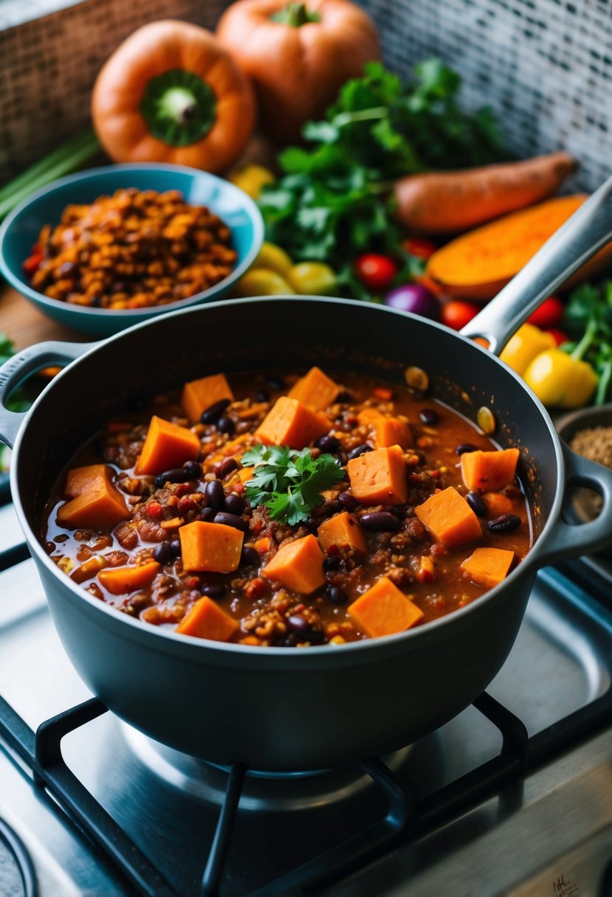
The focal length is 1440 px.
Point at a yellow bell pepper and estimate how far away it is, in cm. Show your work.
Position in the image: (561, 379)
Opposite edges: (527, 368), (594, 391)
Size in the image = √((594 − 527)² + (391 − 368)²) = 71 px
True size ≈ 4.8 cm
Distance from the camera = focal length × true size ÷ size in the image = 1440 × 4.8 ÷ 71 = 97.4 cm
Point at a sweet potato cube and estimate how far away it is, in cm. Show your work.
Position in the image: (383, 610)
Opposite edges: (348, 610), (421, 610)
Size in the image = 421 − 348 = 73 px
True size ≈ 3.8 cm
Distance from the camera = focal length × true size ÷ size in the image = 1440 × 3.8 ÷ 73 = 75.0 cm
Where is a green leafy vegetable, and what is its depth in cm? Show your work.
Position in the image: (289, 481)
Opposite edges: (246, 481), (339, 481)
Size in the image = 339 − 246 = 93 px
True size ≈ 5.1 cm
Distance from the camera = focal length × true size ÷ size in the image = 1440 × 5.1 ÷ 93 = 79.0 cm
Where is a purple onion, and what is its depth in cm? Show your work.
Position in the image: (413, 300)
Opposite edges: (387, 293), (439, 308)
Size in the image = √((439 − 387)² + (308 − 293)²) = 54 px
True size ≈ 3.9 cm
Distance from the camera = focal length × true size ÷ size in the image = 1440 × 3.9 ÷ 54 = 104.0 cm
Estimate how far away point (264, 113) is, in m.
1.18
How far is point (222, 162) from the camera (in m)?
1.14
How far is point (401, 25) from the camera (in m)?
1.22
